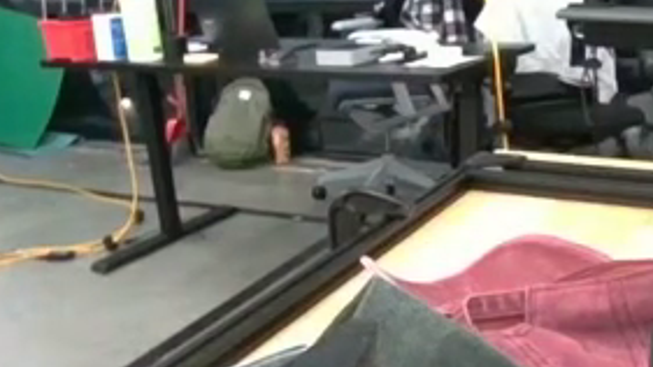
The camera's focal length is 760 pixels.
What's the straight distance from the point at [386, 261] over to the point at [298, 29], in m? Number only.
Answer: 3.075
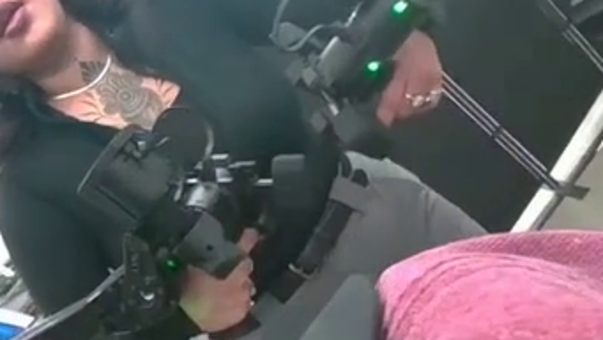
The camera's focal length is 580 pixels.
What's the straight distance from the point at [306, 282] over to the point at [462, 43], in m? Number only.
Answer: 2.015
